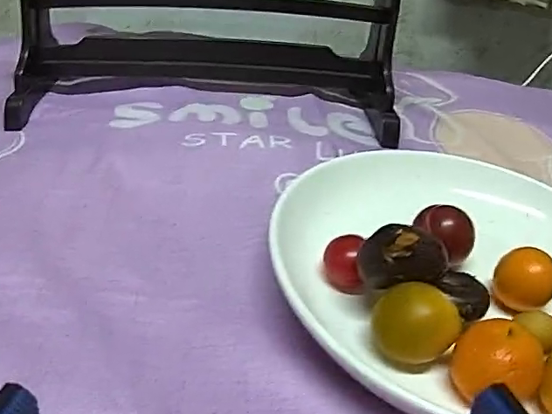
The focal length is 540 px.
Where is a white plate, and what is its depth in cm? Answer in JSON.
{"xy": [356, 194], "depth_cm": 35.3}
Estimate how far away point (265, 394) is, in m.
0.231
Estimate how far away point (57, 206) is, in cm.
33.1
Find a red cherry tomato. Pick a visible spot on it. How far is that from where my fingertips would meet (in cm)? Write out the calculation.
Where the fingertips would meet: at (250, 374), depth ≈ 13.1 cm
Red cherry tomato: at (341, 252), depth ≈ 28.0 cm
Forward = object depth - fingertip depth = 28.0 - 13.1 = 14.9 cm
Right of the fingertips ≈ 4.8 cm
Down from the fingertips ≈ -2.5 cm
Total distance = √(forward² + right² + down²) = √(14.9² + 4.8² + (-2.5)²) = 15.9 cm
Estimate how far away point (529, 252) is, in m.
0.269
